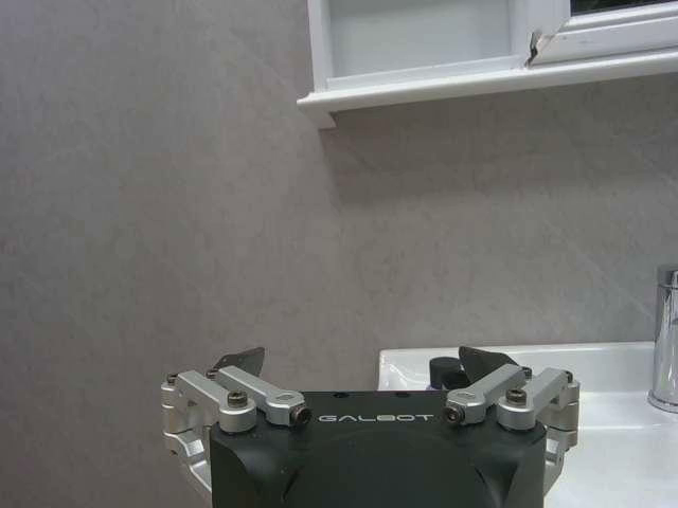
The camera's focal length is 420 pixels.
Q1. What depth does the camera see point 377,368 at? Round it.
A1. about 0.70 m

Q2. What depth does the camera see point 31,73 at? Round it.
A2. about 0.76 m

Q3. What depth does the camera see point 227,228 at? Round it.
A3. about 0.72 m

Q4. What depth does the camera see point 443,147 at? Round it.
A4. about 0.65 m

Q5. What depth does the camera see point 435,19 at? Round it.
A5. about 0.63 m

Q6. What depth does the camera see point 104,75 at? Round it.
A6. about 0.73 m

